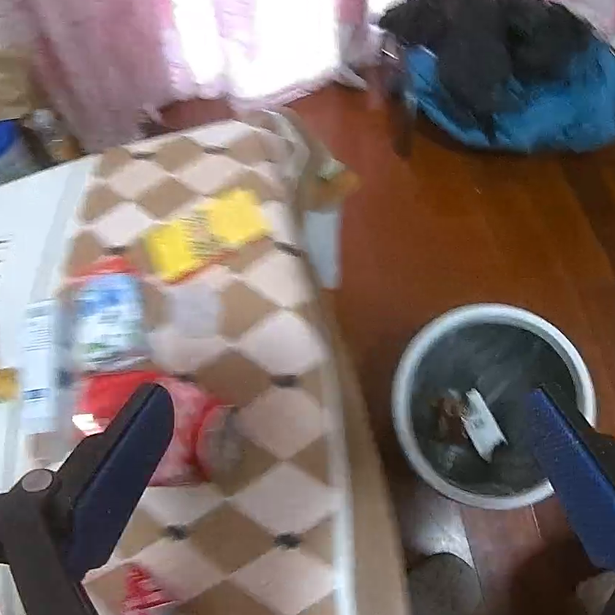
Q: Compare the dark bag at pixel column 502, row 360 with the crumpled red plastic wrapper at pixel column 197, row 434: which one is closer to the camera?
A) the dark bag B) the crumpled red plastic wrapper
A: B)
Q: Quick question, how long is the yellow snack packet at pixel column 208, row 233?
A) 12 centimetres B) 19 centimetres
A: A)
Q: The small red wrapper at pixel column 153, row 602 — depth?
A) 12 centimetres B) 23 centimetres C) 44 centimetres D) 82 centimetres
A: B)
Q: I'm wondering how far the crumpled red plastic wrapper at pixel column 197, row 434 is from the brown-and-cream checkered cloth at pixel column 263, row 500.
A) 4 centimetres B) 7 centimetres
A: B)
